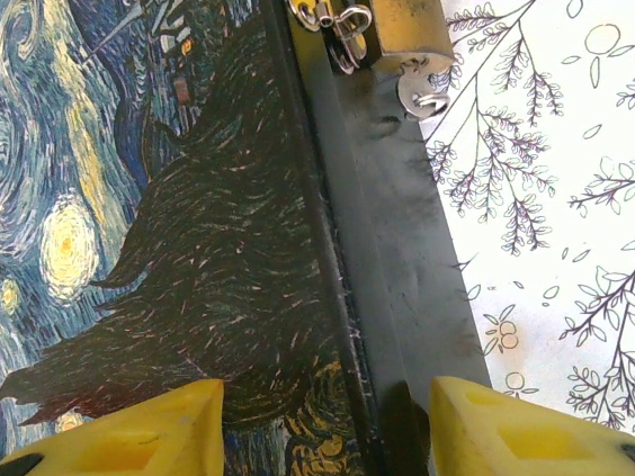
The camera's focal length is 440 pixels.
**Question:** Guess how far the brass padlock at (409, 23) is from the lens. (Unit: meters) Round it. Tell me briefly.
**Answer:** Looking through the camera, the brass padlock at (409, 23) is about 0.11 m away.

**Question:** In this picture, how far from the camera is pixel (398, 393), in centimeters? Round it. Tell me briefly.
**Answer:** Pixel (398, 393) is at a depth of 9 cm.

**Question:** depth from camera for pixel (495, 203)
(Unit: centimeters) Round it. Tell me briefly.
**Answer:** Relative to the camera, pixel (495, 203) sits at a depth of 14 cm.

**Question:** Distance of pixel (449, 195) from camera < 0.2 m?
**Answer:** Yes

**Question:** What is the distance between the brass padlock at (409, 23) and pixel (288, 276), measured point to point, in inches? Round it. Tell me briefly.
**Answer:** A string stretched from the brass padlock at (409, 23) to pixel (288, 276) would measure 3 in.

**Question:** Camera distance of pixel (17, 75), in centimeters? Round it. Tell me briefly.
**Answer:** Pixel (17, 75) has a depth from the camera of 14 cm.

